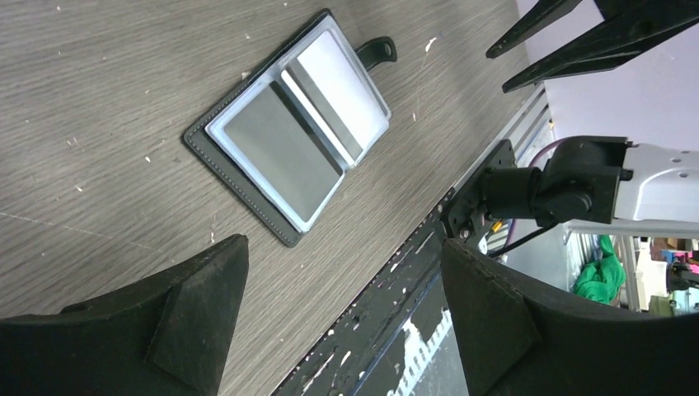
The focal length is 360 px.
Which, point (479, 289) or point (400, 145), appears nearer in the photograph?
point (479, 289)

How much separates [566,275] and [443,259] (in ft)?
2.28

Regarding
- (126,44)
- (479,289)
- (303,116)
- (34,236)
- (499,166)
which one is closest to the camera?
(479,289)

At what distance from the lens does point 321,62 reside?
25.4 centimetres

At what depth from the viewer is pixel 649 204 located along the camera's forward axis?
12.74 inches

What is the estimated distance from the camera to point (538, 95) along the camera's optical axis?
2.014ft

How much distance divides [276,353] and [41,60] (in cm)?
21.2

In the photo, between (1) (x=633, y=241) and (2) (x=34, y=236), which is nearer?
(2) (x=34, y=236)

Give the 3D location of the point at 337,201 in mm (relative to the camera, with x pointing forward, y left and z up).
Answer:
(288, 9, -1)

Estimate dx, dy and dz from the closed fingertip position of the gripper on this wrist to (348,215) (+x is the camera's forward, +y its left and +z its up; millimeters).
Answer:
(147, -2, 5)

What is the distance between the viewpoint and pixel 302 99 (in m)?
0.25

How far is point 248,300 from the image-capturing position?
23.3 centimetres

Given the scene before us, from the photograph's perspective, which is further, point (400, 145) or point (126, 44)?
point (400, 145)

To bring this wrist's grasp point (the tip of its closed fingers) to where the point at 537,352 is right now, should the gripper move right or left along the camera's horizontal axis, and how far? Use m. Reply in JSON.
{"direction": "right", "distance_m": 0.042}

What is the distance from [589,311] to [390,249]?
0.27 metres

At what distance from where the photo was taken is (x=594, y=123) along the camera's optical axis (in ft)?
2.04

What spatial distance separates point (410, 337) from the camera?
349 millimetres

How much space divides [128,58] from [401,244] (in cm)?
26.2

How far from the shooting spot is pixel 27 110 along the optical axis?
0.522ft

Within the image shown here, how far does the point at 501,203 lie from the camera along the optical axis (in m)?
0.42

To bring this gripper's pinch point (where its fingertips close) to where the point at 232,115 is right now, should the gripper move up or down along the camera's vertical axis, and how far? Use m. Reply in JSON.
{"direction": "up", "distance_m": 0.070}

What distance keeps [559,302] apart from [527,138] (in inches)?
22.18

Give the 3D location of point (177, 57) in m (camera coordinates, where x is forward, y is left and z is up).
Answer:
(0.204, 0.099, 0.082)

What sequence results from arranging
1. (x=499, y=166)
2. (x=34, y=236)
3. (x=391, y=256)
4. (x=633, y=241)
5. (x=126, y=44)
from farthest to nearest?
(x=633, y=241) > (x=499, y=166) > (x=391, y=256) > (x=126, y=44) > (x=34, y=236)

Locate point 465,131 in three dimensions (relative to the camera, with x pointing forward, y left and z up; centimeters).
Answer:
(43.6, -14.2, 8.4)

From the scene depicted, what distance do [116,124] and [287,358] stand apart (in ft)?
0.60

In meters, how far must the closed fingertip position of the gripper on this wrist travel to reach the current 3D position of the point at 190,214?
0.11
